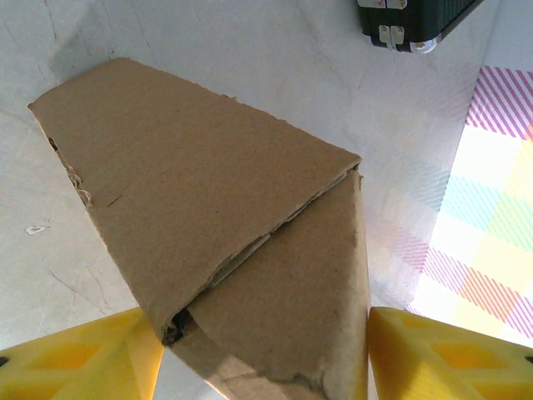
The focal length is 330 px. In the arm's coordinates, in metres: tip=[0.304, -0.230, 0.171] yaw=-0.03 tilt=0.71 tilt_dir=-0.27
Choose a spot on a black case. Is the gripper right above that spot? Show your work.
Black case: pixel (402, 25)
Where the gripper would land: (95, 148)
Offset right in the image ~ 0.210 m
Offset up in the image ~ 0.052 m
Image right, in the arm's axes = (cos(yaw), sin(yaw)) = (cos(-0.03), sin(-0.03)) = (1.000, -0.030)
Image up, in the arm's axes = (-sin(yaw), cos(yaw)) = (0.030, 1.000)
Move = offset right * image right + offset up * image up = 0.210 * (1.000, -0.030) + 0.052 * (0.030, 1.000) = (0.212, 0.046) m
Target = tip + move = (0.304, -0.230) + (0.212, 0.046) = (0.516, -0.184) m
Distance to move = sqrt(0.212**2 + 0.046**2) = 0.217 m
Lined up (within 0.02 m)? 0.217 >= 0.02, so no
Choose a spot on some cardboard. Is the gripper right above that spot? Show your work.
Cardboard: pixel (225, 212)
Where the gripper would land: (95, 148)
Offset right in the image ~ -0.002 m
Offset up in the image ~ 0.033 m (as if seen from straight overhead; perspective puts the point's pixel below the landing spot)
Image right, in the arm's axes = (cos(yaw), sin(yaw)) = (cos(-0.03), sin(-0.03)) = (1.000, -0.030)
Image up, in the arm's axes = (-sin(yaw), cos(yaw)) = (0.030, 1.000)
Move = offset right * image right + offset up * image up = -0.002 * (1.000, -0.030) + 0.033 * (0.030, 1.000) = (-0.001, 0.033) m
Target = tip + move = (0.304, -0.230) + (-0.001, 0.033) = (0.303, -0.197) m
Distance to move = sqrt((-0.001)**2 + 0.033**2) = 0.033 m
Lined up (within 0.02 m)? 0.033 >= 0.02, so no
